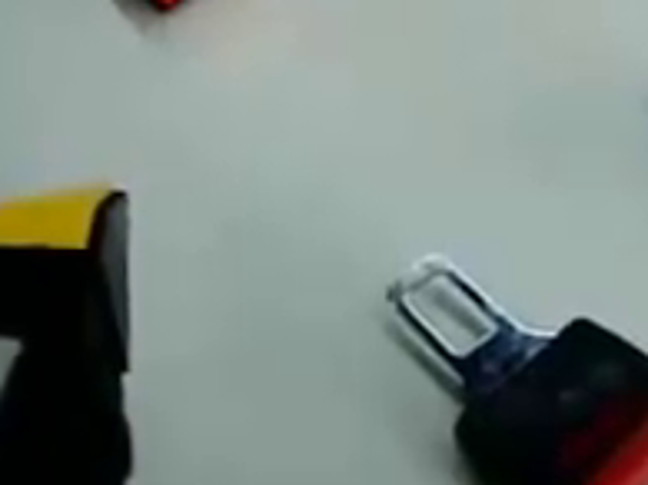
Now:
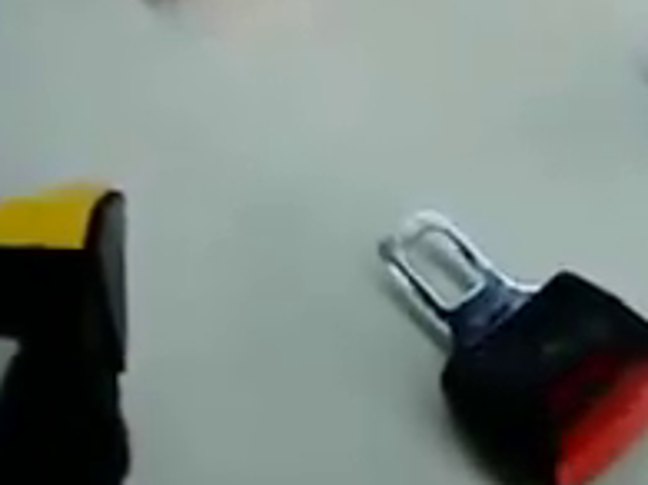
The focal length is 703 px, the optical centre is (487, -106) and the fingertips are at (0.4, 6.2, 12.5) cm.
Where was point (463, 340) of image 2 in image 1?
[477, 387]
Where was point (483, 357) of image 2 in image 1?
[499, 405]
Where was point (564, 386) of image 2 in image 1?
[582, 435]
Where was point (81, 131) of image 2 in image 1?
[74, 147]
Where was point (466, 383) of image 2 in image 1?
[482, 432]
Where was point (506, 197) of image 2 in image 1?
[515, 232]
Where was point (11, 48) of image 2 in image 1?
out of view
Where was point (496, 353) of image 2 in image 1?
[512, 401]
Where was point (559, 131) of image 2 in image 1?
[566, 167]
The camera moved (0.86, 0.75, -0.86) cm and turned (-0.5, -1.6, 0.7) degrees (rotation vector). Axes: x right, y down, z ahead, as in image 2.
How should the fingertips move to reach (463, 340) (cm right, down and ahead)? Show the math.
In image 1: (477, 387)
Lens distortion: large, but it has little effect on this depth
Without the rotation = (477, 387) rotated by (0.5, 1.6, -0.7) degrees = (503, 378)
Shift in x = 503 - 463 = 40 px
Pixels from centre = 503 - 487 = 16 px
Depth = (focal length * move right - pixels from centre * move ahead) / shift = (703 * 0.86 - 16 * (-0.86)) / 40 = (604.58 - (-13.76)) / 40 = 618.34 / 40 = 15.5 cm
Right of the camera: about -0.6 cm
Down from the camera: about 11.5 cm
From the fingertips = (right, down, depth) - fingertips = (-0.6, 11.5, 15.5) - (0.4, 6.2, 12.5) = (-1.0, 5.3, 3.0) cm
Between the fingers? no
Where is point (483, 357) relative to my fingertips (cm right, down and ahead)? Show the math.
In image 1: (499, 405)
Lens distortion: too large to triangulate
Estimated depth: about 14.0 cm
Right of the camera: about -0.1 cm
Down from the camera: about 10.9 cm
From the fingertips = (right, down, depth) - fingertips = (-0.1, 10.9, 14.0) - (0.4, 6.2, 12.5) = (-0.5, 4.7, 1.5) cm
Between the fingers? no
